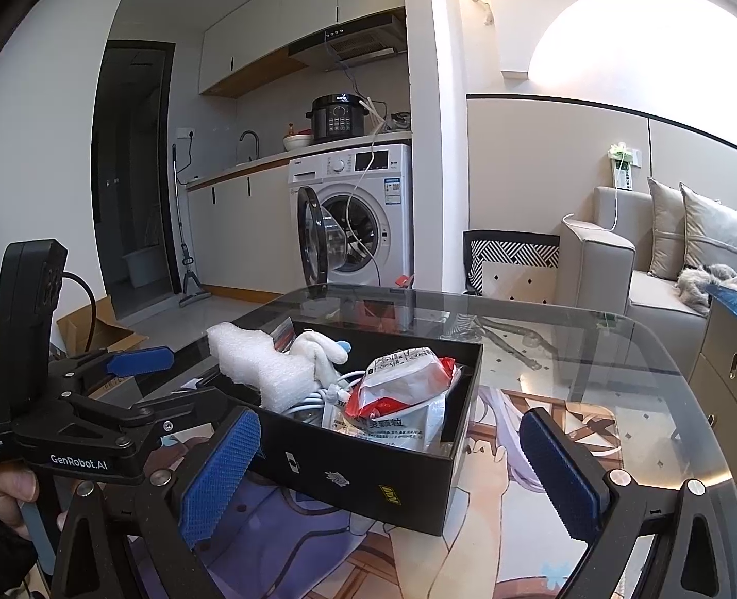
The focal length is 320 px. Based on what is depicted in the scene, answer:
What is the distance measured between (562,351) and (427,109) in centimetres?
106.4

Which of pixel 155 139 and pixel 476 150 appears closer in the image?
pixel 476 150

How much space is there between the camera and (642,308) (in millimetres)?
713

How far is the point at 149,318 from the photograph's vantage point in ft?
6.150

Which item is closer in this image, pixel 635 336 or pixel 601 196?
pixel 635 336

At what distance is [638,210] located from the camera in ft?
3.451

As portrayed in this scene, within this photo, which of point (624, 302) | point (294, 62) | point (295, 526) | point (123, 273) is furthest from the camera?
point (123, 273)

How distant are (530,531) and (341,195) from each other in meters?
1.361

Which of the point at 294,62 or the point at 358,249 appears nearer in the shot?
the point at 358,249

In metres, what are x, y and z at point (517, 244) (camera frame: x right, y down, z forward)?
(0.797, -0.308, 1.556)

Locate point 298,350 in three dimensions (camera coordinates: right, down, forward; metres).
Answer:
(-0.050, 0.036, 0.217)

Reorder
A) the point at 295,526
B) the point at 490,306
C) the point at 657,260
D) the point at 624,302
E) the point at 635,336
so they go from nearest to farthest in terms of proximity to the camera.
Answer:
the point at 295,526 → the point at 635,336 → the point at 490,306 → the point at 624,302 → the point at 657,260

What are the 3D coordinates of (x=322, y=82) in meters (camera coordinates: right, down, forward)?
(-0.345, -1.513, 1.810)

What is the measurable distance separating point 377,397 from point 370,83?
2.069m

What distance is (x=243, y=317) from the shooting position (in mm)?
534

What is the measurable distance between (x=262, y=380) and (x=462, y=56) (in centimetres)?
189.7

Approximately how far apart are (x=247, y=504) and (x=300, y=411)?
0.082 metres

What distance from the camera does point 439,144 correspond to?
3.674 ft

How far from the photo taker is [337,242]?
46.76 inches

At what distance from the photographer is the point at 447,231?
4.185 ft

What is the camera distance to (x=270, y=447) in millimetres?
176

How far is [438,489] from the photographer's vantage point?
0.429 feet

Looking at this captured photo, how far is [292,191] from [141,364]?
4.561 ft
